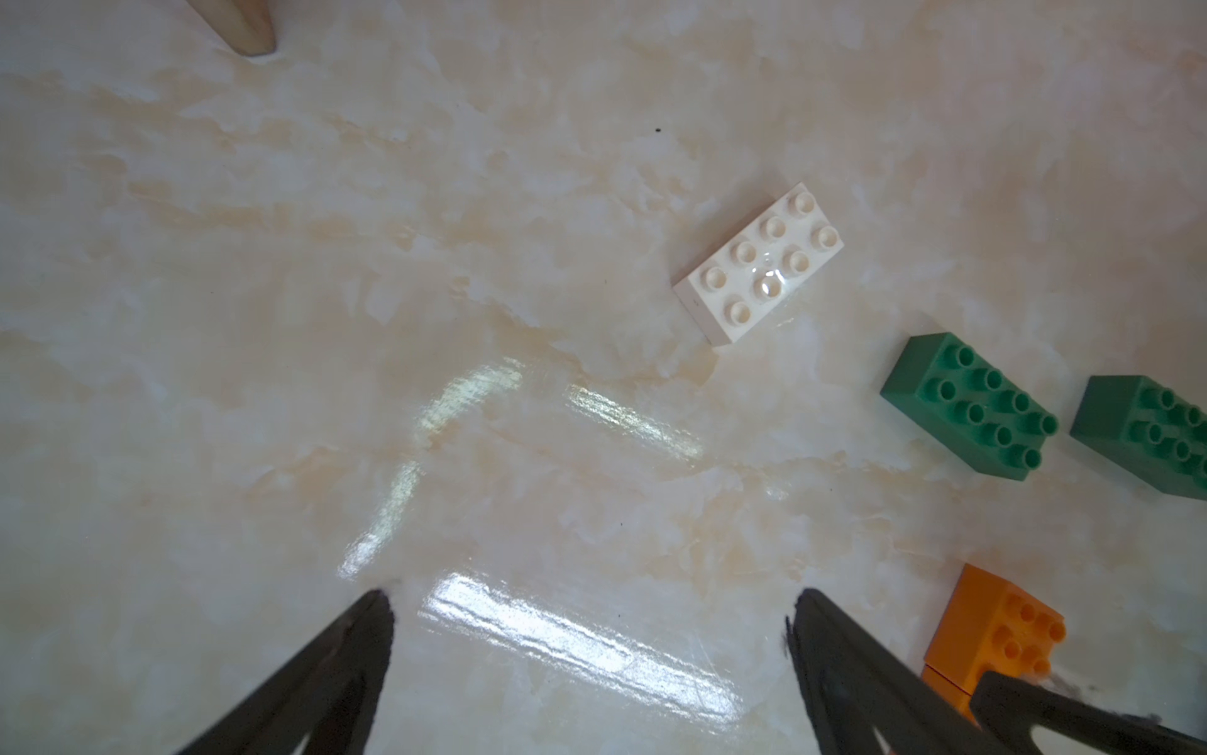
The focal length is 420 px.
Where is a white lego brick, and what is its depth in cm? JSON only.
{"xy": [752, 274], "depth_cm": 17.1}
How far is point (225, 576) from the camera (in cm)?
16.1
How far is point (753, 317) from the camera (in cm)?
17.1
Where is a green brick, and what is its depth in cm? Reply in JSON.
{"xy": [945, 386], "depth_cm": 17.9}
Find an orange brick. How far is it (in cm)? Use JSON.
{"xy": [999, 630], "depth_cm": 18.1}
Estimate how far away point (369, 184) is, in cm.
17.2
